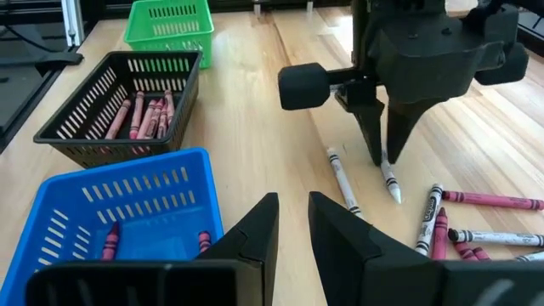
How far does the arm still need to advance before the fingertips are even with the pink crayon @ (x=508, y=202) (centimetres)?
=> 11.0 cm
Homework: given the wrist camera view, must the robot's hand move up or down to point directly at the pink crayon @ (x=508, y=202)?
=> down
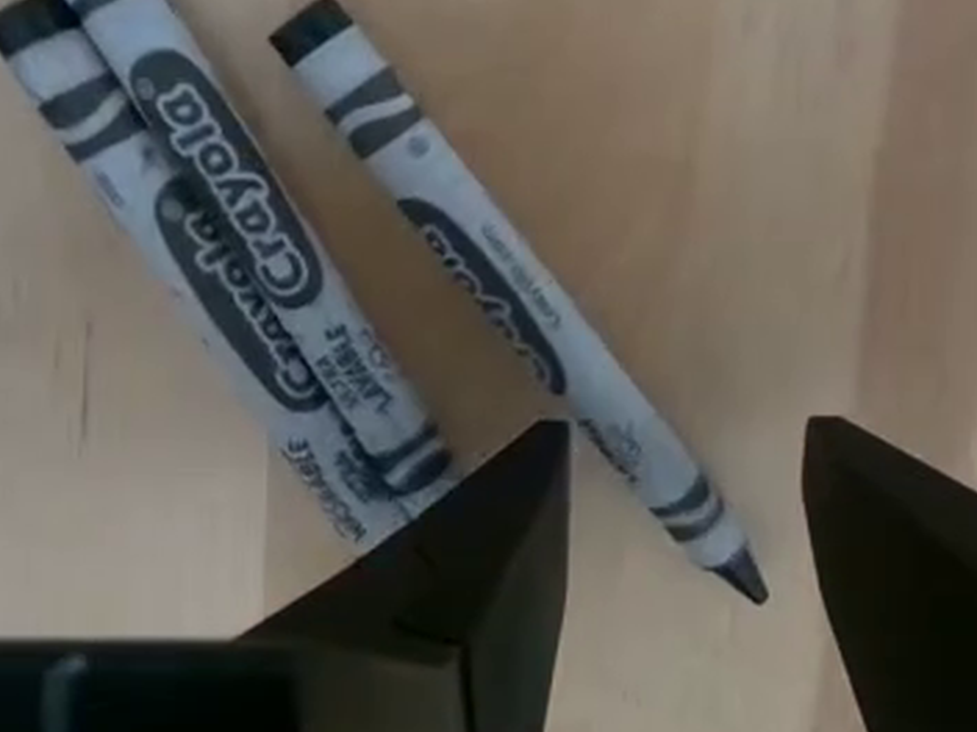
Homework: given the wrist camera view, must the robot's hand move up or down to point directly at the grey crayon @ (x=351, y=81)?
=> up
